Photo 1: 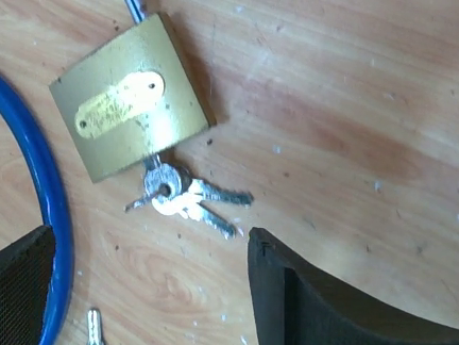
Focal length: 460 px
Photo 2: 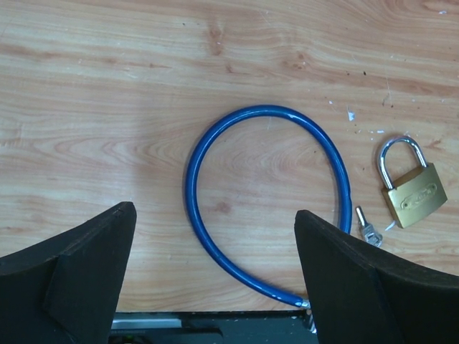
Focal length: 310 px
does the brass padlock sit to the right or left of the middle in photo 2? right
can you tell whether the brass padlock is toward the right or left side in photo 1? left
